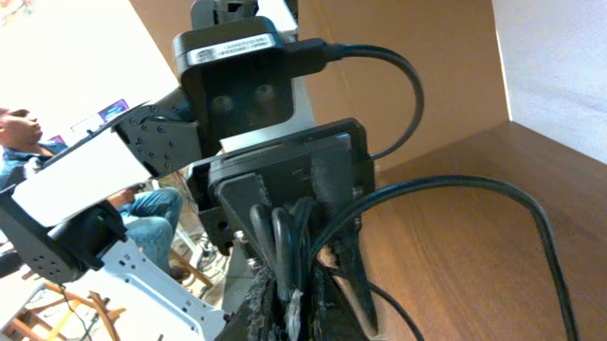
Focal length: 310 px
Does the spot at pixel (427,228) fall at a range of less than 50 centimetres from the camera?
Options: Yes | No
No
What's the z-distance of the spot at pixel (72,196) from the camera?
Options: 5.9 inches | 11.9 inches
11.9 inches
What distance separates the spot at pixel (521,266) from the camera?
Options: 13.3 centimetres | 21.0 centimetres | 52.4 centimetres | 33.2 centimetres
52.4 centimetres
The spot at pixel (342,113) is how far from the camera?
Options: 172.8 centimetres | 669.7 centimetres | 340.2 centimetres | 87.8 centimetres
87.8 centimetres
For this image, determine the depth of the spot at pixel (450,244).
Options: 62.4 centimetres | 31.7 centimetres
62.4 centimetres
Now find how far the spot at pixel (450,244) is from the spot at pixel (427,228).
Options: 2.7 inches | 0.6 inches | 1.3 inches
2.7 inches
